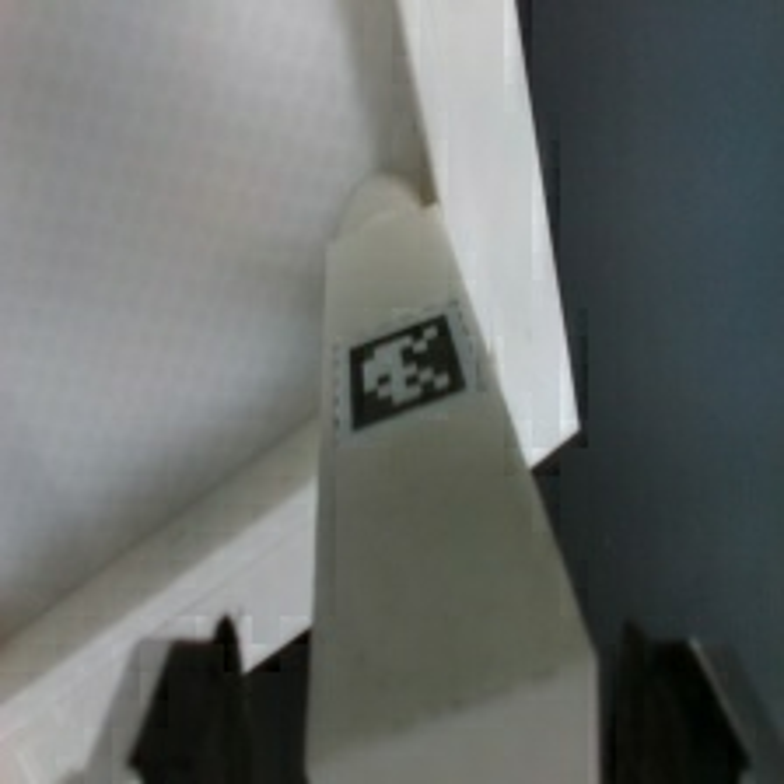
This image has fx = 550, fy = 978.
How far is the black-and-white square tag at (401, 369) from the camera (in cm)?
10.3
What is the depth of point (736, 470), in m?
0.224
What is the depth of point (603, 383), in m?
0.207
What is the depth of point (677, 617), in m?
0.239
